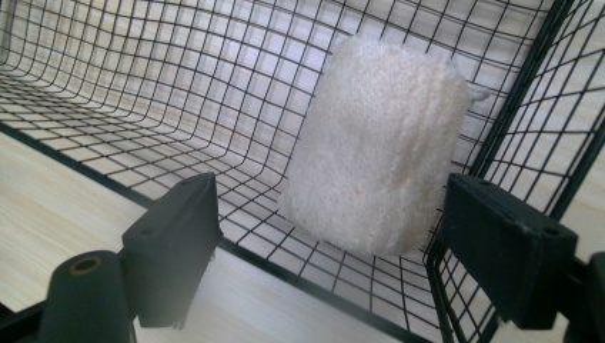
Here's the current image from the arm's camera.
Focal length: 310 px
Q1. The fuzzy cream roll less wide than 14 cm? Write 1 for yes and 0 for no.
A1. 1

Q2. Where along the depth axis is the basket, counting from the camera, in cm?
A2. It's about 21.1 cm away.

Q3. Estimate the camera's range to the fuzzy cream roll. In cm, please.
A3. Depth: 11.2 cm.

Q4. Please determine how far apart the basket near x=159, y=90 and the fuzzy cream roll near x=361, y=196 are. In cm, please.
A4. It comes to 16.7 cm.

